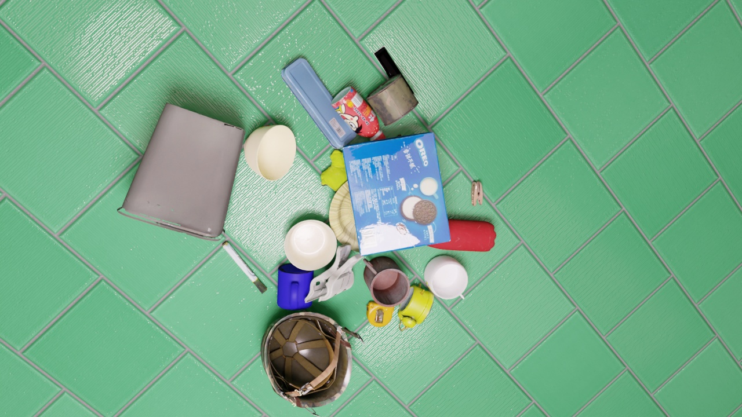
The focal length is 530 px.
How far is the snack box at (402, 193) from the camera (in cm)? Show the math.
Opposite edges: (388, 139), (406, 248)
Actual size: about 23.8 cm
Size in pixels = sqrt((406 - 388)^2 + (248 - 139)^2) = 110 px
Distance = focal length * actual size / size in pixels = 530 * 23.8 / 110 = 114.7 cm
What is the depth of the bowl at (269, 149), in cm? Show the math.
Opposite edges: (270, 125), (269, 180)
Actual size: about 11.6 cm
Size in pixels = sqrt((270 - 269)^2 + (180 - 125)^2) = 55 px
Distance = focal length * actual size / size in pixels = 530 * 11.6 / 55 = 111.8 cm
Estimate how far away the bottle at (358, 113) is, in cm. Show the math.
Opposite edges: (339, 92), (380, 139)
Actual size: about 13.4 cm
Size in pixels = sqrt((380 - 339)^2 + (139 - 92)^2) = 62 px
Distance = focal length * actual size / size in pixels = 530 * 13.4 / 62 = 114.5 cm
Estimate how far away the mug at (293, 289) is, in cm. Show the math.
Opposite edges: (290, 263), (290, 310)
Actual size: about 10.4 cm
Size in pixels = 310 - 263 = 47 px
Distance = focal length * actual size / size in pixels = 530 * 10.4 / 47 = 117.3 cm
